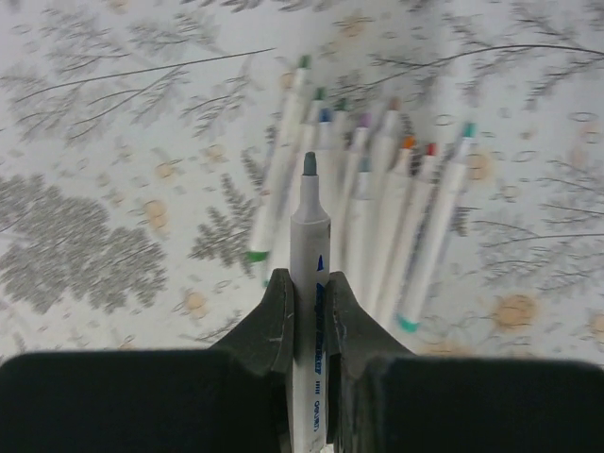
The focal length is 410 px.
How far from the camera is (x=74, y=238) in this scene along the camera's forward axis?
0.847ft

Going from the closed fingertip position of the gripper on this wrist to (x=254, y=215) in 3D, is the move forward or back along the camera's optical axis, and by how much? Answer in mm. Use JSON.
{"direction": "forward", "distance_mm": 85}

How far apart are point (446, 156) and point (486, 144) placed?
0.066 ft

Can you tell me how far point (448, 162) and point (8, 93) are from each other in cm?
26.1

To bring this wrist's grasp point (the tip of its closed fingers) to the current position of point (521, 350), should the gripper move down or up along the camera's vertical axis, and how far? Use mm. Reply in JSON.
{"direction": "down", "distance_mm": 48}

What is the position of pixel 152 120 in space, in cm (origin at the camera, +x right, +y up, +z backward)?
(-8.6, 6.1, -23.7)

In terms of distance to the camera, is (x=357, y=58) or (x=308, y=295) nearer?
(x=308, y=295)

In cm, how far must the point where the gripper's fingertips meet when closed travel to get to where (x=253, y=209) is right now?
9.5

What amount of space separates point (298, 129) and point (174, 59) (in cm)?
8.3

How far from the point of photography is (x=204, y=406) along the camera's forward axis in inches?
1.53

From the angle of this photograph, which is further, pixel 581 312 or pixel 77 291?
pixel 77 291

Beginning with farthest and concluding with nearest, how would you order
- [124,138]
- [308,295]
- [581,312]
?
[124,138] → [581,312] → [308,295]

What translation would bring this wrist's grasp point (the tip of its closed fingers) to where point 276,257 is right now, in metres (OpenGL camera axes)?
(-0.018, 0.003, -0.076)

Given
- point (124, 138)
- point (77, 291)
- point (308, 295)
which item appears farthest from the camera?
point (77, 291)

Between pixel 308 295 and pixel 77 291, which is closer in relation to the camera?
pixel 308 295

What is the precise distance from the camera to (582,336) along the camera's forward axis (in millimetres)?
210

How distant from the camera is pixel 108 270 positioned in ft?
0.845

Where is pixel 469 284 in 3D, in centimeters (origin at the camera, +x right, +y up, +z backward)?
(9.1, -3.1, -21.7)

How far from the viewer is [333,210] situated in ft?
0.731

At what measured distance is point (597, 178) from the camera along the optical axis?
0.198 meters

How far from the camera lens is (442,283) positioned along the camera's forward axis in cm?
22.0

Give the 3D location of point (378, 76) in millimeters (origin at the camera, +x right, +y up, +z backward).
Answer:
(40, 77, -210)

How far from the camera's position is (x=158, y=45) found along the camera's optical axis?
230 millimetres

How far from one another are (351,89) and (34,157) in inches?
7.75

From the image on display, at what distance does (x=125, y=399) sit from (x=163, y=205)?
0.733 feet

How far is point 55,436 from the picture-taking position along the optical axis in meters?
0.031

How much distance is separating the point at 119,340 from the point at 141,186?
10.1cm
